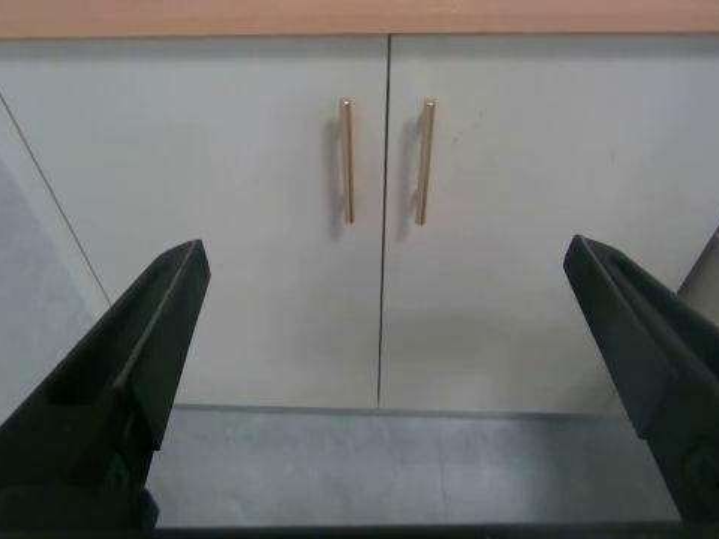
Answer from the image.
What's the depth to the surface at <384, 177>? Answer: 0.540 metres.
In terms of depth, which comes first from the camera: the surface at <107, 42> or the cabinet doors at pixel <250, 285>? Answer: The surface at <107, 42>.
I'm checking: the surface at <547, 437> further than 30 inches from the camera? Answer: Yes.
